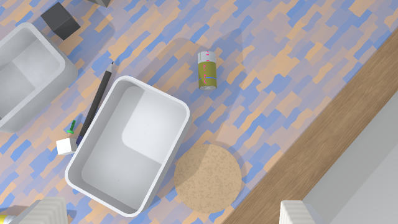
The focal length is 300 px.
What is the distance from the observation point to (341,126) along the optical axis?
1.200 m

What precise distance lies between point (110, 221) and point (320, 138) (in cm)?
99.2

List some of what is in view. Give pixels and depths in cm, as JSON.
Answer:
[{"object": "block", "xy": [66, 146], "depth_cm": 41.3}, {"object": "tray", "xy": [129, 146], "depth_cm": 42.4}, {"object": "pen", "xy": [95, 103], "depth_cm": 43.2}, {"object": "battery", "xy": [207, 70], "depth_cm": 41.3}, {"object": "cube", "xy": [60, 21], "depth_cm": 43.3}, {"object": "coaster", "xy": [207, 178], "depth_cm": 40.8}]

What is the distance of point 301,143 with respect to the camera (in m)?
1.197

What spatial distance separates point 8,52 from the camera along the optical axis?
17.40 inches

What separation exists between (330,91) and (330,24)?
0.336 feet

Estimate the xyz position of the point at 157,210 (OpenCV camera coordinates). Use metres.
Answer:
(-0.057, 0.134, 0.409)

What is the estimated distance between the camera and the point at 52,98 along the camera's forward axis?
44.3 cm

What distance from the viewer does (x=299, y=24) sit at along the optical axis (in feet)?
1.458

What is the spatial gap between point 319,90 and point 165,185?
9.95 inches

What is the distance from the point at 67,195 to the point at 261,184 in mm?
888

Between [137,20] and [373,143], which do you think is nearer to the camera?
[137,20]

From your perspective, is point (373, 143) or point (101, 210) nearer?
point (101, 210)

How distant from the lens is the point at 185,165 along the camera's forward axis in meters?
0.414

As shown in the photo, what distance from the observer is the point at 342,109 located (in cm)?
121.1

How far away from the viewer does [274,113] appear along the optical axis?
1.387 ft

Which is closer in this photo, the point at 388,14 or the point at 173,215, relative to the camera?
the point at 173,215

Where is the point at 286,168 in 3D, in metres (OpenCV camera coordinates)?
(0.346, 0.221, 1.184)
